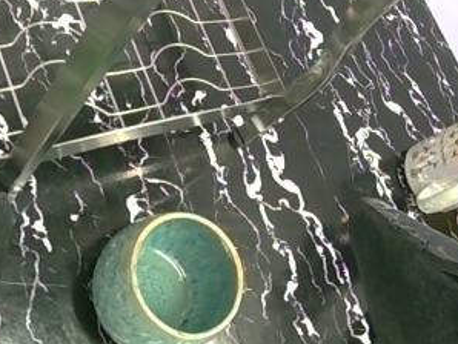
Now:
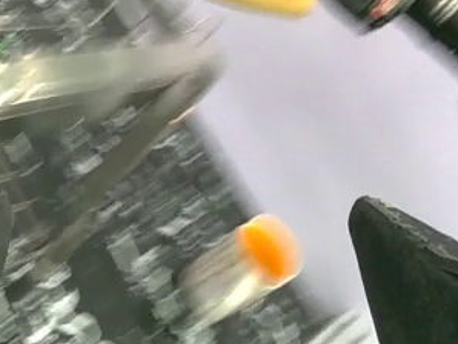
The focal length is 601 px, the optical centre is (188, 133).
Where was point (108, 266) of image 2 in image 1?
[330, 132]
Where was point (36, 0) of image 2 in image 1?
out of view
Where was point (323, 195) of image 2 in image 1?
out of view
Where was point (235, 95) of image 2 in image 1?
out of view
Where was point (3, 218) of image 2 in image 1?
on the gripper
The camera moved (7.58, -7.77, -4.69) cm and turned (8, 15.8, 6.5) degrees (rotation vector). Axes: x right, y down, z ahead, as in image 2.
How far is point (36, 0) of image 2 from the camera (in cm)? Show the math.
Match in image 1: out of view, so can't triangulate
Depth ≈ 94.6 cm
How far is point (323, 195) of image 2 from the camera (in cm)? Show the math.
Match in image 1: out of view, so can't triangulate
Depth ≈ 94.6 cm
